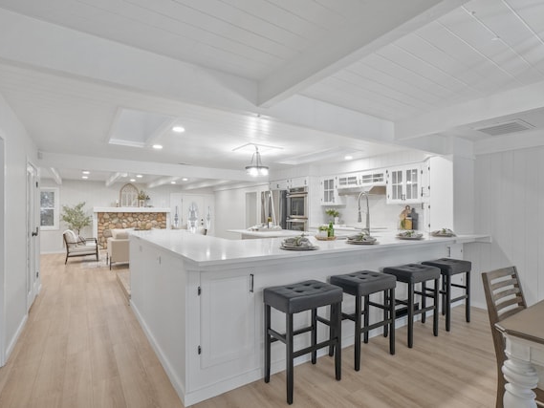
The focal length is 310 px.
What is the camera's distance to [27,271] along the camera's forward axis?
3734 mm

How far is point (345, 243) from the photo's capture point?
10.4 ft

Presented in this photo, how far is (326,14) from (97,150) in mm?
4438

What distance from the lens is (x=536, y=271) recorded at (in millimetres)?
3667

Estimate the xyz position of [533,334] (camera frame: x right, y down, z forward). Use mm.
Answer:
(1039, 519, 1223)

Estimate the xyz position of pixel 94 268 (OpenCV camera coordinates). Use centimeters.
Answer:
(-386, 139, 688)

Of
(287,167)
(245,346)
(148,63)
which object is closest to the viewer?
(148,63)

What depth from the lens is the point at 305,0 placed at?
4.84 feet

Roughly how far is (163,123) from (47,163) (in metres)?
2.69

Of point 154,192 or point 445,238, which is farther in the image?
point 154,192

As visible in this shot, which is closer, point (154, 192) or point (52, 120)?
point (52, 120)

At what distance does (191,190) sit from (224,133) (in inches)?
321

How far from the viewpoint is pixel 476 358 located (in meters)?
2.65

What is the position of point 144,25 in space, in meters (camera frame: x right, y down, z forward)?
(-0.67, -0.95, 1.67)

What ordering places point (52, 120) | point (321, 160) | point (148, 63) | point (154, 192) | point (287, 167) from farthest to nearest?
point (154, 192) > point (287, 167) > point (321, 160) > point (52, 120) > point (148, 63)

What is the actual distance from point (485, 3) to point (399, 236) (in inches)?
99.6

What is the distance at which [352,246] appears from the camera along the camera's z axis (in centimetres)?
291

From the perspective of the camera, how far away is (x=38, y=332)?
3.25 meters

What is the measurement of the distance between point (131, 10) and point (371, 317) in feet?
10.3

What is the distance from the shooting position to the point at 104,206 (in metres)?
10.2

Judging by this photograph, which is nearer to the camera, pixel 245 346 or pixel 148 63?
pixel 148 63

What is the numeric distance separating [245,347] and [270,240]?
1.35 metres

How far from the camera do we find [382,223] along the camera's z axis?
18.5 ft
